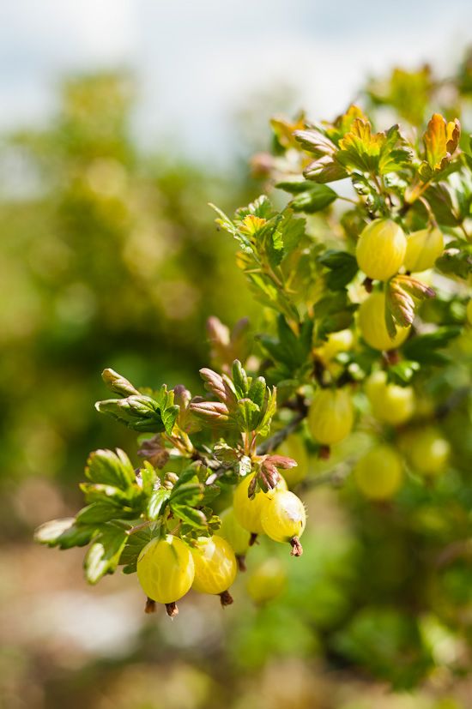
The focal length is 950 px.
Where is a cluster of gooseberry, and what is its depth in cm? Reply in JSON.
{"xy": [222, 549], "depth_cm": 27.2}
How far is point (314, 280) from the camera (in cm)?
32.5
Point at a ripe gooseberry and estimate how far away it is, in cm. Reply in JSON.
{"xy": [166, 569], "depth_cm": 25.3}
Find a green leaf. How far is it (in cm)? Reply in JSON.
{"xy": [372, 149], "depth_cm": 27.9}
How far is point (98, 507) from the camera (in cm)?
24.7
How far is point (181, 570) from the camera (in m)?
0.254
